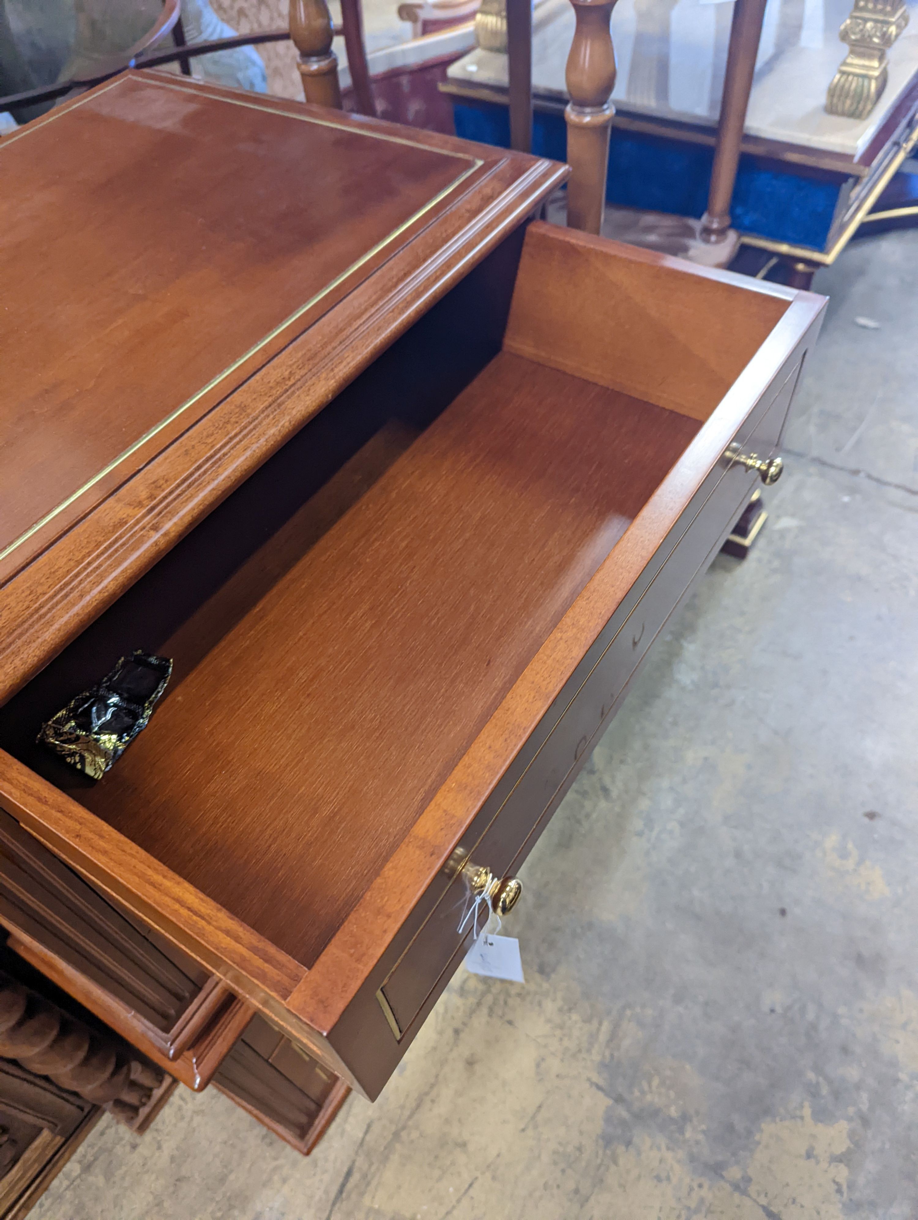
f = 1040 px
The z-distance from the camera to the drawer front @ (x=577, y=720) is 71.2 centimeters.
